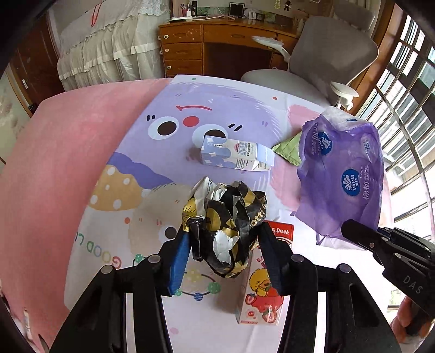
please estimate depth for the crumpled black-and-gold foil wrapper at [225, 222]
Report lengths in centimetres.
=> 9.9cm.
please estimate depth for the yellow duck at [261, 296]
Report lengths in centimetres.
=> 14.7cm.
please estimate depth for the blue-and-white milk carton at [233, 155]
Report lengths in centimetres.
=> 23.2cm.
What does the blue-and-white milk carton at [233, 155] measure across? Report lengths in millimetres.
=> About 44mm, judging by the image.
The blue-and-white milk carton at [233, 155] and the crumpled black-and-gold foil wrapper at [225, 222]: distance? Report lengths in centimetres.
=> Close to 14.8cm.
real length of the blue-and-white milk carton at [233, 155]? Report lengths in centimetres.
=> I'd say 10.9cm.
